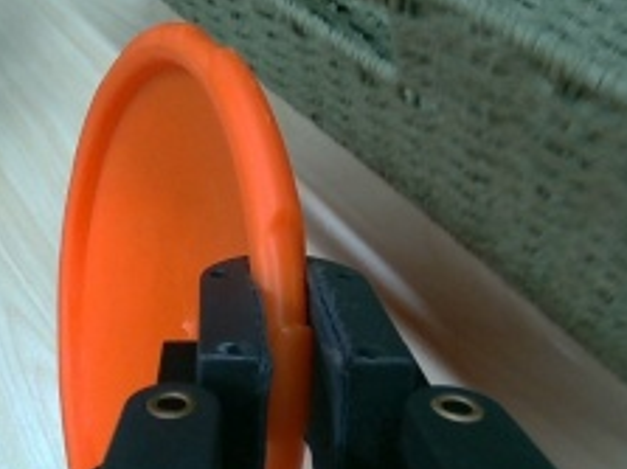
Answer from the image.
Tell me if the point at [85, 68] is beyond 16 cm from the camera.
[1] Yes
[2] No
1
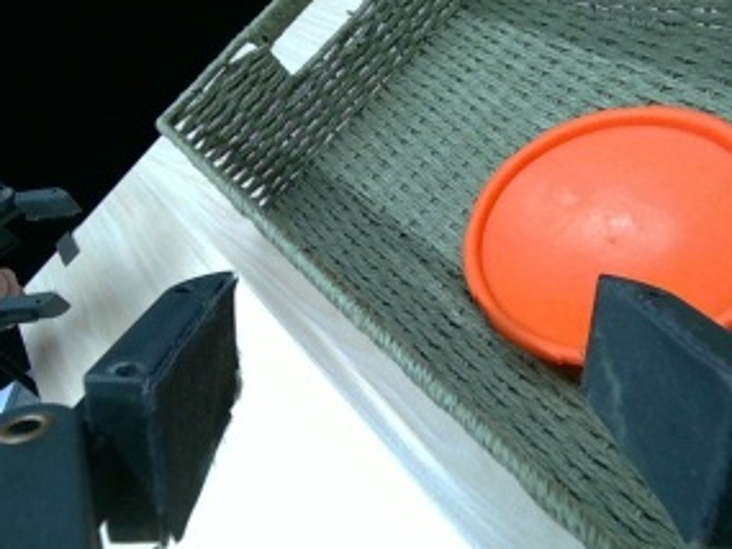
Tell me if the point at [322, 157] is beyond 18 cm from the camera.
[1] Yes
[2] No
1
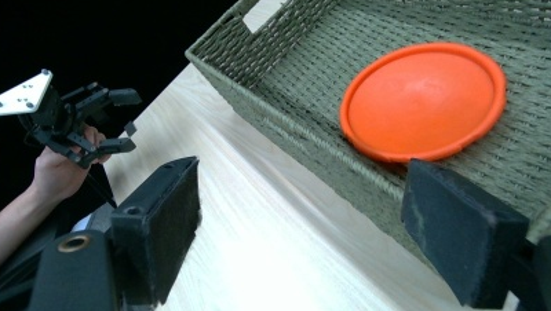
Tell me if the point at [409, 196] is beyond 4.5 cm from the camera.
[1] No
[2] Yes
2
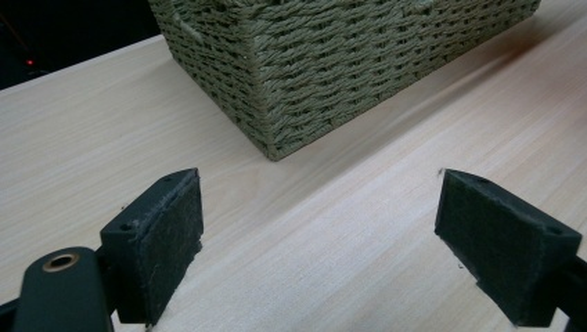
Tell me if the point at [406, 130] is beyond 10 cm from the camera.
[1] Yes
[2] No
1
